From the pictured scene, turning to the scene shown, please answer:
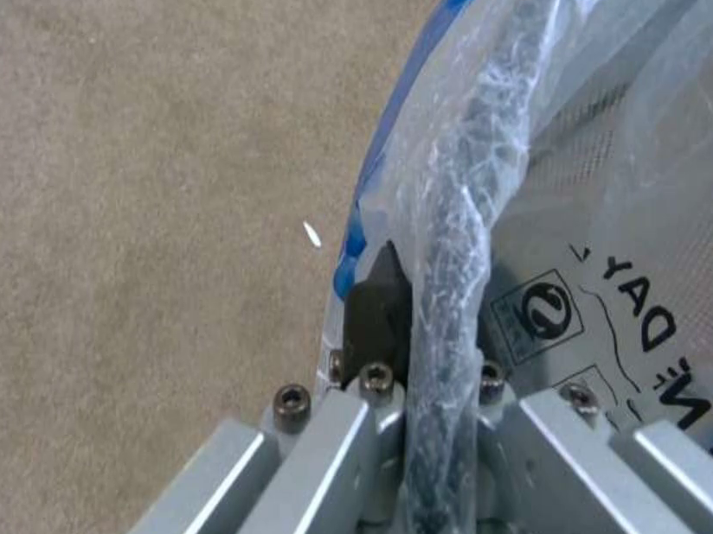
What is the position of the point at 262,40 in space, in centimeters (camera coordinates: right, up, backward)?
(-12.4, 22.6, -56.3)

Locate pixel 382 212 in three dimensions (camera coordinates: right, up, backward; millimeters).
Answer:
(9, 14, -145)

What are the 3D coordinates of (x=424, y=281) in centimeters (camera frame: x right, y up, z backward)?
(1.6, -0.3, -10.1)

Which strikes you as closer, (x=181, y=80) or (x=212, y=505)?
(x=212, y=505)

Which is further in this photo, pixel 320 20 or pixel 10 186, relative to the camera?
pixel 320 20

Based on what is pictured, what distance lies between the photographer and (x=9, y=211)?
0.430 meters

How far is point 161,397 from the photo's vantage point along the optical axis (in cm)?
39.9

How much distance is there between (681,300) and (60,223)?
520 mm

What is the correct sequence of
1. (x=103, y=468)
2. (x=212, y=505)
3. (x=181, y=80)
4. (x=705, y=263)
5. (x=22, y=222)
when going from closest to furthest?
(x=212, y=505), (x=705, y=263), (x=103, y=468), (x=22, y=222), (x=181, y=80)

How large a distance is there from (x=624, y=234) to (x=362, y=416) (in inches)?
7.37

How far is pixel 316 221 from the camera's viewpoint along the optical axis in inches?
19.28

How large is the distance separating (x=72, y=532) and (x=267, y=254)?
0.256 meters

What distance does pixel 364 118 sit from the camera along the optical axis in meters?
0.558

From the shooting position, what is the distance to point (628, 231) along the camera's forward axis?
0.211 metres

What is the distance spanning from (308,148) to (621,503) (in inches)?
19.27

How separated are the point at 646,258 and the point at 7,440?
1.624 feet

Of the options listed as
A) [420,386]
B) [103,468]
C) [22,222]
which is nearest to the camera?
[420,386]

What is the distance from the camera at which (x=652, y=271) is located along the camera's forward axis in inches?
8.19

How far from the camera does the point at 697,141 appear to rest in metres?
0.189

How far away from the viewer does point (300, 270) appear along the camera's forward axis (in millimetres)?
464

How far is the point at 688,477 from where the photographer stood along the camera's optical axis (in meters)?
0.072

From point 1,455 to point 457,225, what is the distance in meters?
0.445
